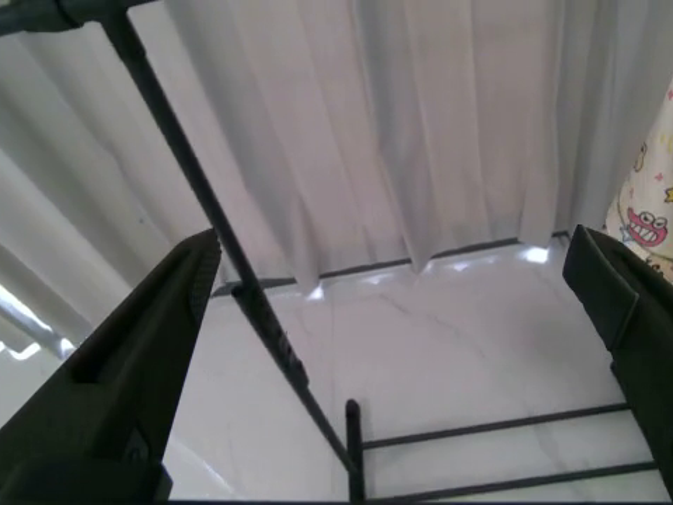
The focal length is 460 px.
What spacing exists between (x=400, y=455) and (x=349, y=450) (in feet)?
0.419

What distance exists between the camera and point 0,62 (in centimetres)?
107.1

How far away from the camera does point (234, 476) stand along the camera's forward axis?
3.917ft

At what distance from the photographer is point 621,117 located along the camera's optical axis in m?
1.140

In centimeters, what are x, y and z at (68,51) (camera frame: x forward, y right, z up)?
(107.4, -62.5, 46.9)

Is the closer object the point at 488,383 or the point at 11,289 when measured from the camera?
the point at 488,383

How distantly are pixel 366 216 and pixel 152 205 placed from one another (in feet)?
2.168

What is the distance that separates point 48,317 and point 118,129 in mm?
774

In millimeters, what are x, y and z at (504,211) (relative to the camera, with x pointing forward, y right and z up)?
(1449, 545, 133)

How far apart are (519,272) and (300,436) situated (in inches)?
32.93

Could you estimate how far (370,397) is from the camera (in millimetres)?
1258

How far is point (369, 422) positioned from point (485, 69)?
0.972 meters

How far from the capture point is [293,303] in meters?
1.569

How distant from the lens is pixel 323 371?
4.446 feet

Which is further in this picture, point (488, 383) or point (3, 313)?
point (3, 313)

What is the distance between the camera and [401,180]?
4.422ft

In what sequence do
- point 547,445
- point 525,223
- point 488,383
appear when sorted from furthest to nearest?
point 525,223 → point 488,383 → point 547,445

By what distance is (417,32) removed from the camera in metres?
1.069

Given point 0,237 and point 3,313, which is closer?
point 0,237

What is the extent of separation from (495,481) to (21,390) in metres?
1.544

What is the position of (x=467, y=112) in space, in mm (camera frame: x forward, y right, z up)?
(1222, 359, 380)

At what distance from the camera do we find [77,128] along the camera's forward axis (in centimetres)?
120.0

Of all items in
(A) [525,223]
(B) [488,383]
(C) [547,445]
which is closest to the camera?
(C) [547,445]
